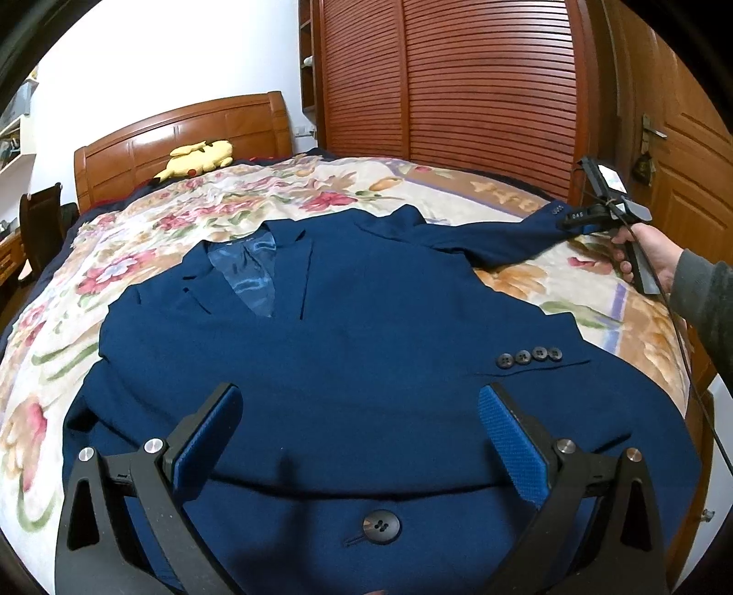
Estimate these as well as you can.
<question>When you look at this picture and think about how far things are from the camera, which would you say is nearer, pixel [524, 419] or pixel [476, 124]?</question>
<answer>pixel [524, 419]</answer>
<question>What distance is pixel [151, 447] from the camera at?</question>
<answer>approx. 6.2 cm</answer>
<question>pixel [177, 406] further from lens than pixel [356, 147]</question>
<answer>nope</answer>
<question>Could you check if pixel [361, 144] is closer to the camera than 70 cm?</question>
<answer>nope</answer>
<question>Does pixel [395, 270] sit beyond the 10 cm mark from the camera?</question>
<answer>yep</answer>
